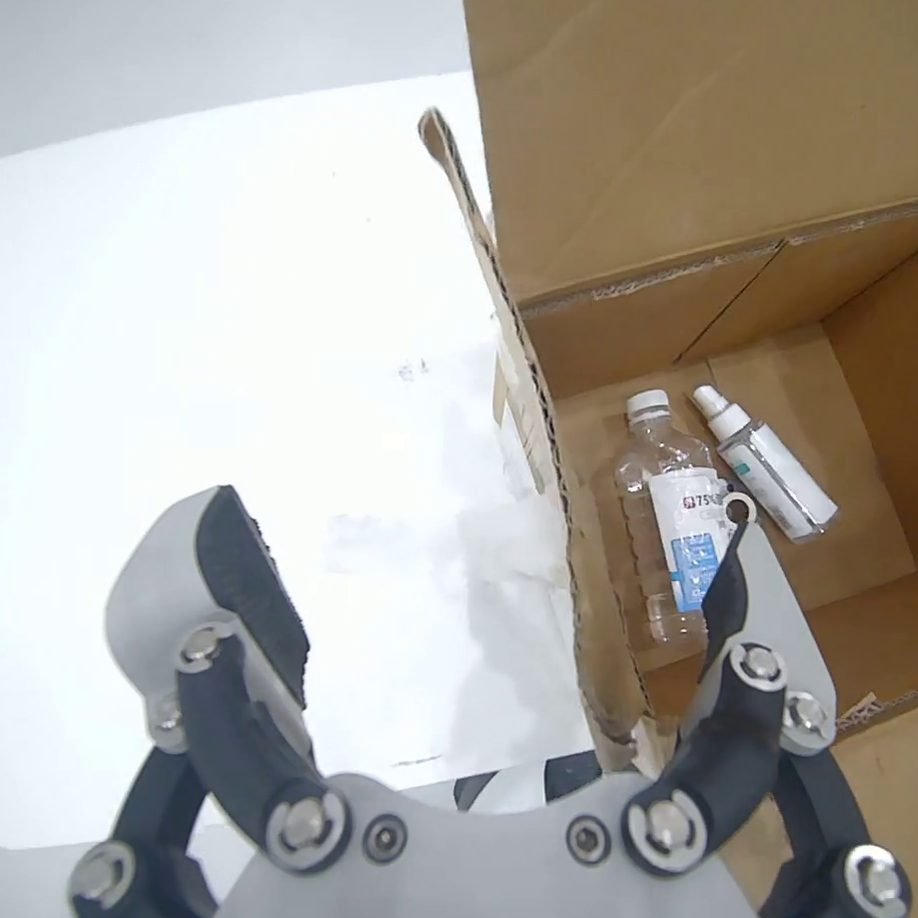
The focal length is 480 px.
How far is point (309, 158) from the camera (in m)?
0.407
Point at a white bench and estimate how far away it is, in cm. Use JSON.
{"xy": [166, 320], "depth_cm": 38.5}
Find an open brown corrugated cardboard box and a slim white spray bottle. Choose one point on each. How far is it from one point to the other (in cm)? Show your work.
Open brown corrugated cardboard box: at (881, 299), depth ≈ 34.1 cm
Slim white spray bottle: at (765, 468), depth ≈ 34.7 cm
Offset in the image plane ≈ 15.5 cm
Depth offset = 34.7 − 34.1 = 0.6 cm
Distance = √(offset in the image plane² + depth offset²) = √(15.5² + 0.6²) = 15.5 cm
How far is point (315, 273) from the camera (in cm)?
39.5
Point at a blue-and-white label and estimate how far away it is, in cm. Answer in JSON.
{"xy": [670, 511], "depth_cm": 31.7}
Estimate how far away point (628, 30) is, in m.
0.163
